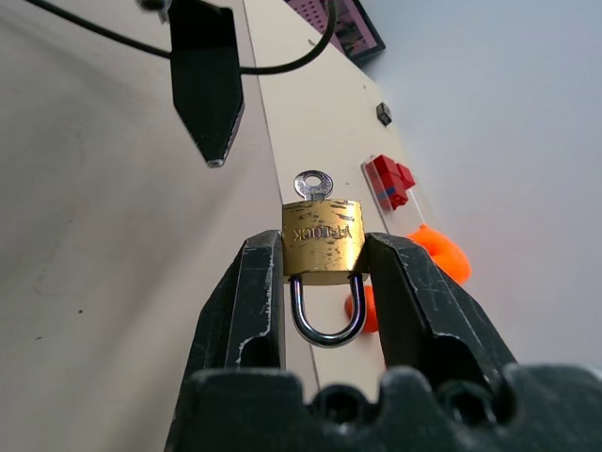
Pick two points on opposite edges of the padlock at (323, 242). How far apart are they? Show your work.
True span ≈ 5.4 cm
Endpoints: (322, 172), (325, 346)
Apparent span = √((325 − 322)² + (346 − 172)²) = 174 px
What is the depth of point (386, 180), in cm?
52.1
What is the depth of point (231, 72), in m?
0.17
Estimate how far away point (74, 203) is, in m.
0.20
